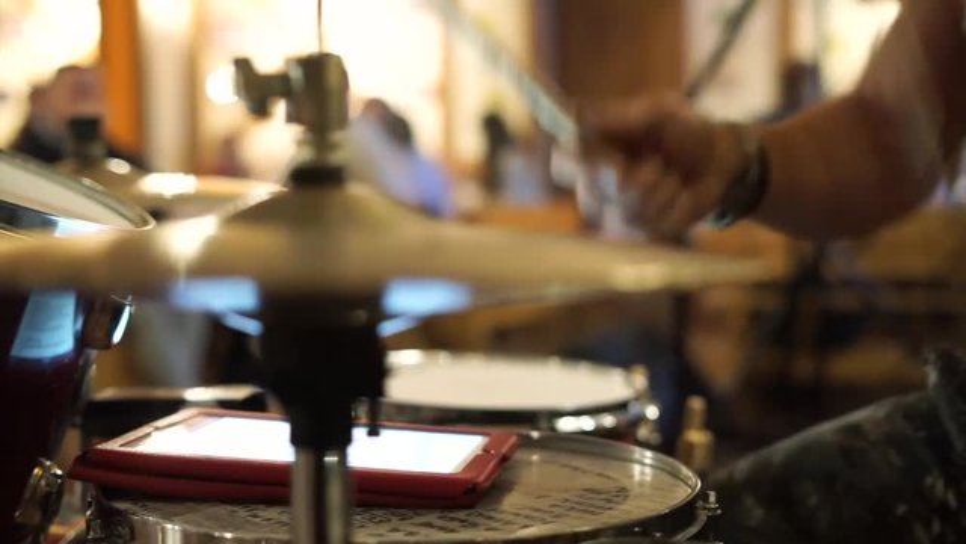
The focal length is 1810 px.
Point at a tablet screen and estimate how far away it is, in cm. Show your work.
Position in the image: (284, 452)
Edge pixels: (127, 443), (474, 452)
Apparent span = sqrt((474 - 127)^2 + (452 - 443)^2) = 347 px
True span: about 20.8 cm
Depth = focal length * true span / apparent span = 1810 * 20.8 / 347 = 108.5 cm
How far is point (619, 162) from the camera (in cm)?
115.0
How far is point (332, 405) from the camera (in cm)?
87.0
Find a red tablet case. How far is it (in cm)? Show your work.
Position in the image: (276, 472)
Edge pixels: (71, 466), (497, 475)
Apparent span = sqrt((497 - 71)^2 + (475 - 466)^2) = 426 px
True span: about 24.1 cm
Depth = focal length * true span / apparent span = 1810 * 24.1 / 426 = 102.4 cm
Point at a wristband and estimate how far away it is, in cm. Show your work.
Position in the image: (744, 182)
Edge pixels: (729, 225), (756, 138)
Apparent span = sqrt((756 - 729)^2 + (225 - 138)^2) = 91 px
True span: about 6.5 cm
Depth = focal length * true span / apparent span = 1810 * 6.5 / 91 = 129.3 cm
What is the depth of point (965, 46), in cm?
138.9
